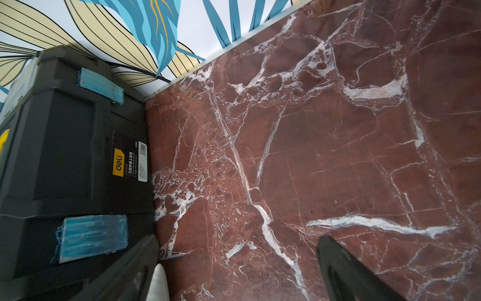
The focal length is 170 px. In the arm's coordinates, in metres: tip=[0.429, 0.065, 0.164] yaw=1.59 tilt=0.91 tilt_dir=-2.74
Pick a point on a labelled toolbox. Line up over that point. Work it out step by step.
Labelled toolbox: at (76, 163)
Spot straight below the gripper: (286, 228)
Error right in the picture ≈ -0.263 m
Error up in the picture ≈ 0.077 m
Picture right, in the arm's axes = (cos(yaw), sin(yaw)) = (cos(1.59), sin(1.59)) = (-0.019, 1.000)
Picture up, in the arm's axes = (-sin(yaw), cos(yaw)) = (-1.000, -0.019)
Move = error right × picture right + error up × picture up = -0.263 × (-0.019, 1.000) + 0.077 × (-1.000, -0.019) = (-0.072, -0.264) m
New position = tip + move = (0.429, 0.065) + (-0.072, -0.264) = (0.357, -0.199) m
Distance to move = √((-0.072)² + (-0.264)²) = 0.274 m
Lined up to begin with (within 0.02 m)? 0.274 ≥ 0.02, so no
